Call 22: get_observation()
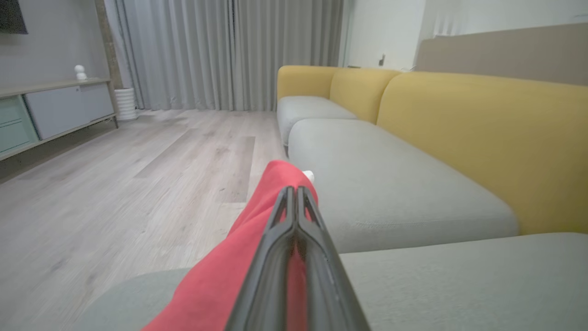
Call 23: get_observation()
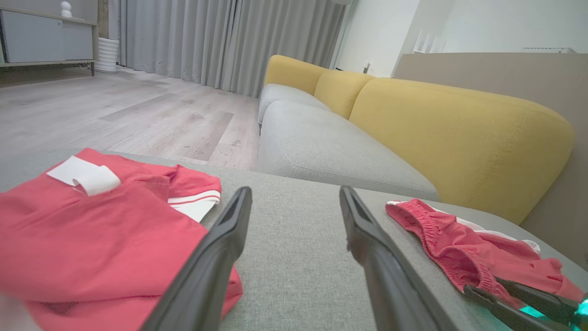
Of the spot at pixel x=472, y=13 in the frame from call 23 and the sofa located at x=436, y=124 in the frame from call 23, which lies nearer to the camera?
the sofa located at x=436, y=124 in the frame from call 23
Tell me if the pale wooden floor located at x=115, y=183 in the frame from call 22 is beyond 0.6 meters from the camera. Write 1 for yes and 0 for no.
1
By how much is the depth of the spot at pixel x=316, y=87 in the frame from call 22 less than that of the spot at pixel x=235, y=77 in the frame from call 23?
0.76 meters
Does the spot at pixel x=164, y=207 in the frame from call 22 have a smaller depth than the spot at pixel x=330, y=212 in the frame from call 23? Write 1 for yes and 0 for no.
0
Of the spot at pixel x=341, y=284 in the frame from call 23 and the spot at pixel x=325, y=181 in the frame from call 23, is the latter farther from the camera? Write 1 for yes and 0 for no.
1
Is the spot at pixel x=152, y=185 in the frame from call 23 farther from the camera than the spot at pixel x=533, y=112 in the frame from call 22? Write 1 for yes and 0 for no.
0
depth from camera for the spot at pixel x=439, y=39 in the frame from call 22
around 1.38 meters
